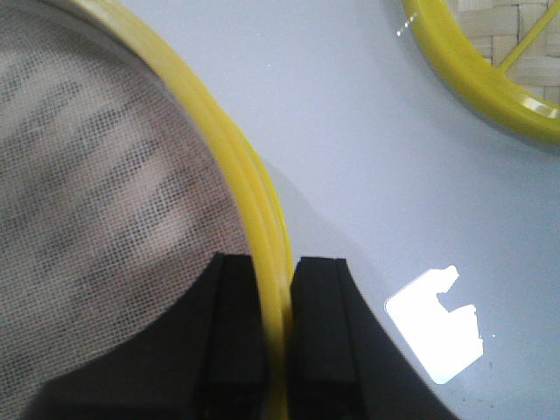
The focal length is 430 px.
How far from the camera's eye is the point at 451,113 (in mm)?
251

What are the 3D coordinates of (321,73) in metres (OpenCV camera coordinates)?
(0.024, -0.068, 0.251)

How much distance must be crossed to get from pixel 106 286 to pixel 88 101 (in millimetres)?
62

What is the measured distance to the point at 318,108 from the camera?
0.811ft

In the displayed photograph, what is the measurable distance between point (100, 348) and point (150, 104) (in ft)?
0.27

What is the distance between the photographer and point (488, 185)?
0.25m

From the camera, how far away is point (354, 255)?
235 millimetres

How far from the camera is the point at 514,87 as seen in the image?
23.3cm

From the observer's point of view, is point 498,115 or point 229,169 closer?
point 229,169

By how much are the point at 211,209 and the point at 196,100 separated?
0.167 ft

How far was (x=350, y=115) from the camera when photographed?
0.813 ft

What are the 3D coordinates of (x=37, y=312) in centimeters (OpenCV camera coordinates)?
(-8.2, 4.1, 14.5)

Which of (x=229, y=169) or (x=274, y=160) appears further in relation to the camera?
(x=274, y=160)

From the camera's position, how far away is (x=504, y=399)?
22.8cm

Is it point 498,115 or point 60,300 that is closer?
point 60,300

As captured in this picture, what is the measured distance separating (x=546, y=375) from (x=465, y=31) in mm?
190

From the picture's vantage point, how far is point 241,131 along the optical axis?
0.24m

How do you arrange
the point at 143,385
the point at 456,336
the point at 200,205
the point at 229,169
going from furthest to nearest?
the point at 456,336 → the point at 200,205 → the point at 229,169 → the point at 143,385

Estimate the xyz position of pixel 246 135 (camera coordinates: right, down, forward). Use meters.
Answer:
(-0.019, -0.031, 0.242)

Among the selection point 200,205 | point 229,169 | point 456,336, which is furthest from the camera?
point 456,336

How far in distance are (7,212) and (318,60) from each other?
0.18 m

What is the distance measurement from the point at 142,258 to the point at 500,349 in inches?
7.73

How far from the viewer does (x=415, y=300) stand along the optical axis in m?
0.23
